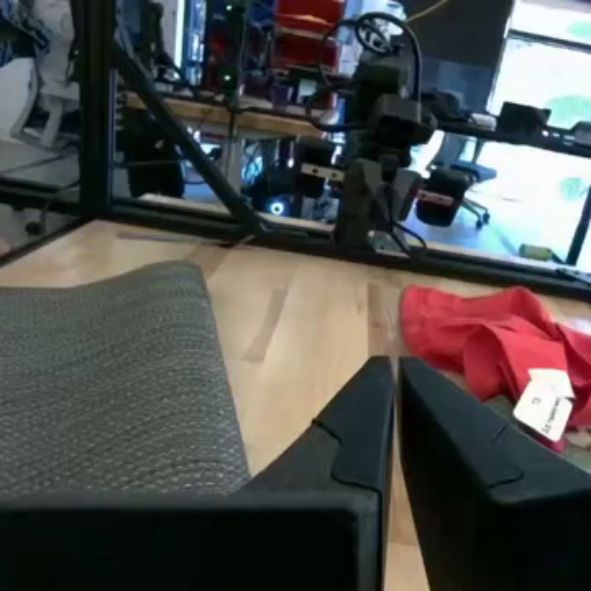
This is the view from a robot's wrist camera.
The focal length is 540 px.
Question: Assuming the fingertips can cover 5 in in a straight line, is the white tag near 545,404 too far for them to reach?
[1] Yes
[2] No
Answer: 1

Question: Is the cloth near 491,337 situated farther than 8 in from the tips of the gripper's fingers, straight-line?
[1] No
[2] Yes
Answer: 2

